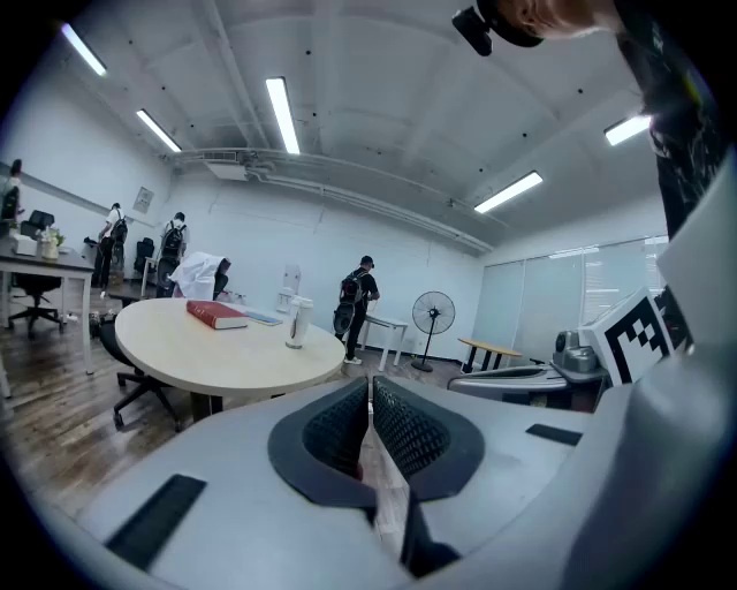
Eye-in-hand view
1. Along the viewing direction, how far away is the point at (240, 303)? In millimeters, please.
approx. 2902 mm
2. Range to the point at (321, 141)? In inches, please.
approx. 109 in
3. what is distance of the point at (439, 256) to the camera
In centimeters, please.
approx. 382 cm
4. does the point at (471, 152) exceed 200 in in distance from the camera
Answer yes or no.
no
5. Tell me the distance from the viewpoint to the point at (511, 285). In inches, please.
approx. 115 in
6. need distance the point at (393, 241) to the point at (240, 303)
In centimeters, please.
approx. 337 cm
